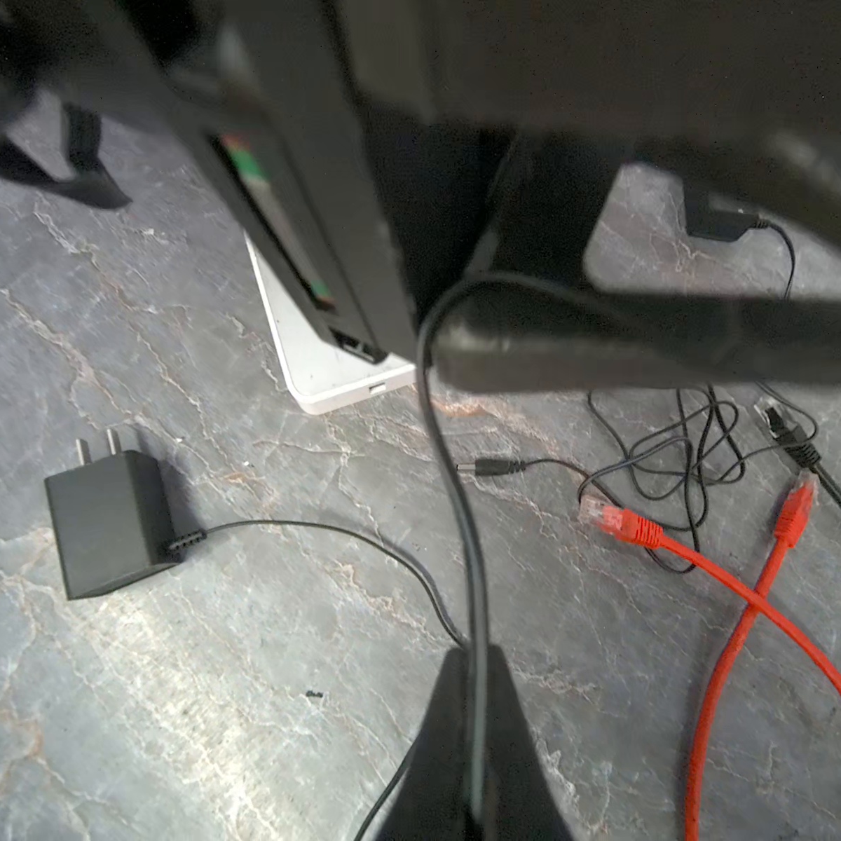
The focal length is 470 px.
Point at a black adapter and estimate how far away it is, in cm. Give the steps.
Position in the image: (105, 500)
Opposite edges: (96, 461), (125, 584)
Apparent span = sqrt((125 - 96)**2 + (584 - 461)**2) = 126 px
Real span ~ 5.0 cm
Depth = focal length * real span / apparent span = 470 * 5.0 / 126 = 18.7 cm
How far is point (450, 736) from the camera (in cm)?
7.0
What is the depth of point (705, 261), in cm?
30.9
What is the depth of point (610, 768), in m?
0.221
